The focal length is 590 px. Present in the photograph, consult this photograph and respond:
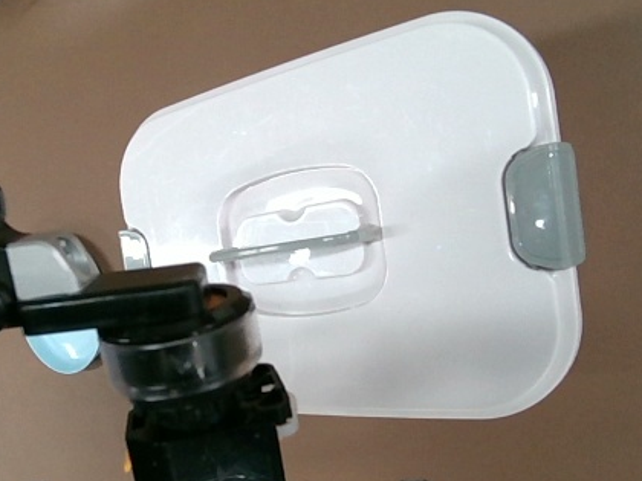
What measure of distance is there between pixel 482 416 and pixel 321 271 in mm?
134

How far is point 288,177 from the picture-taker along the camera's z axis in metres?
0.404

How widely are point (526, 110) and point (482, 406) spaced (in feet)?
0.556

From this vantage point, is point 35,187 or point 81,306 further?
point 35,187

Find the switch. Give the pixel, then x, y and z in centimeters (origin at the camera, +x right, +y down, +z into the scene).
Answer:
(204,437), at (-3.6, 6.0, 17.5)

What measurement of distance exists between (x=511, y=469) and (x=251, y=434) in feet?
1.281

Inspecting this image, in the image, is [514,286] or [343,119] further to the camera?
[343,119]

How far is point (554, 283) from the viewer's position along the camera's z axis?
0.329 meters

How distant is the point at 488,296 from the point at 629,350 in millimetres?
176

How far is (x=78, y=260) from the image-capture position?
6.63 inches

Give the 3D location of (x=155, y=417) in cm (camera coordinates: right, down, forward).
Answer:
(-5.2, 5.5, 17.8)

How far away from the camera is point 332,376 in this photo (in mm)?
397

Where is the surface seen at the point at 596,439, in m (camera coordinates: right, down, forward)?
(0.212, 0.154, 0.466)

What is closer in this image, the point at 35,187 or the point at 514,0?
the point at 514,0

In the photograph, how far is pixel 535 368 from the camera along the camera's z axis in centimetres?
33.7

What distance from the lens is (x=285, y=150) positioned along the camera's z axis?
40.3 centimetres

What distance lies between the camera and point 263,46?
0.579 m

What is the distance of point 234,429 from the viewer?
0.577 ft
